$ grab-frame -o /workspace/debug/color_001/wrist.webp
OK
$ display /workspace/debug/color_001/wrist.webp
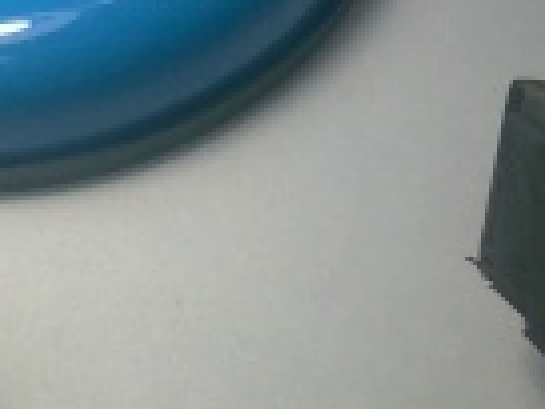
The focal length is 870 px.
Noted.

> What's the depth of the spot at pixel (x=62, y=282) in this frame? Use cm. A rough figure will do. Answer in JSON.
{"result_cm": 12}
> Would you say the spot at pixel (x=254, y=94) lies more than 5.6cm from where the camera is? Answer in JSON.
{"result": true}
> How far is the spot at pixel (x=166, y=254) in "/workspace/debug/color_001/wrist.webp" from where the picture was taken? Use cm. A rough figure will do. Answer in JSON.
{"result_cm": 13}
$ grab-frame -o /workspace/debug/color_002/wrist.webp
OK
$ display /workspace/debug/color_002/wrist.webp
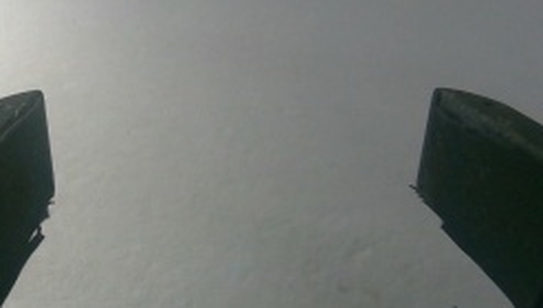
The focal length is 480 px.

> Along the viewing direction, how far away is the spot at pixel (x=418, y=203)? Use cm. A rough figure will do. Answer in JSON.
{"result_cm": 15}
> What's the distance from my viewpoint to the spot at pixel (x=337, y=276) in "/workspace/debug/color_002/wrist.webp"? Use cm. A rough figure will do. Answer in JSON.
{"result_cm": 13}
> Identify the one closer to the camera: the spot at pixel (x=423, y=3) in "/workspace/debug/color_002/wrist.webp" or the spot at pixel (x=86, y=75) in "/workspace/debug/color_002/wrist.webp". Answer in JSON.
{"result": "spot at pixel (x=86, y=75) in \"/workspace/debug/color_002/wrist.webp\""}
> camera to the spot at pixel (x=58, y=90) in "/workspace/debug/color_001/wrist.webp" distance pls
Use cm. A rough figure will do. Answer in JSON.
{"result_cm": 12}
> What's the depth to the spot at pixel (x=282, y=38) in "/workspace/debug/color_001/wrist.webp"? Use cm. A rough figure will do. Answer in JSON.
{"result_cm": 14}
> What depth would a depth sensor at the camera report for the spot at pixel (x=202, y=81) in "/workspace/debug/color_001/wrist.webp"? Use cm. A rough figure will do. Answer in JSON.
{"result_cm": 13}
